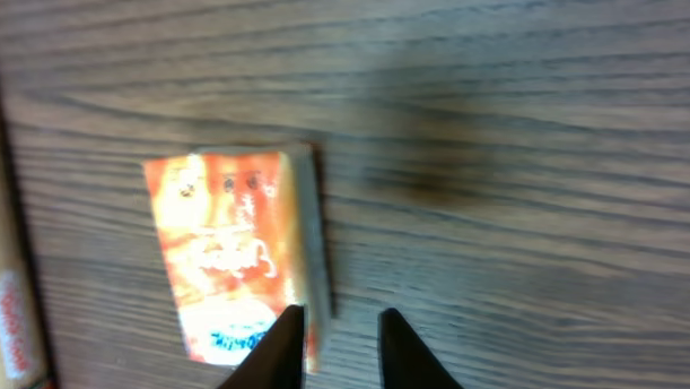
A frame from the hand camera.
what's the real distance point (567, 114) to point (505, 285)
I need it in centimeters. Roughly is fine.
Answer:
6
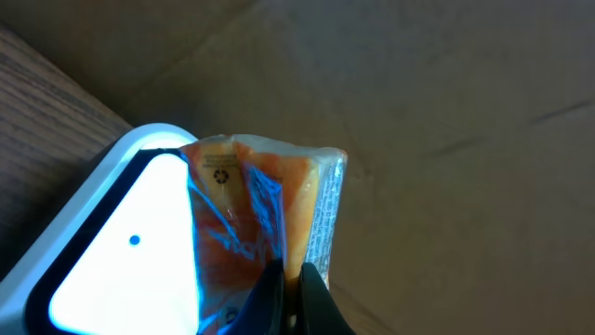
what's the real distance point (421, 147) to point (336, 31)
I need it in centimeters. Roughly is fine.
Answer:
10
